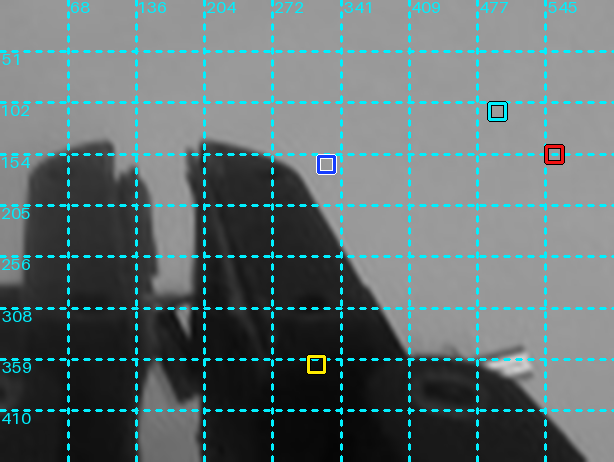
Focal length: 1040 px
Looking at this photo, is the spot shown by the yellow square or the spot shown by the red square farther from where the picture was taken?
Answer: spot shown by the red square
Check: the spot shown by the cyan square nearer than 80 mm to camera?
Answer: No
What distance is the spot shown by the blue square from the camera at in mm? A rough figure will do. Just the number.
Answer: 167
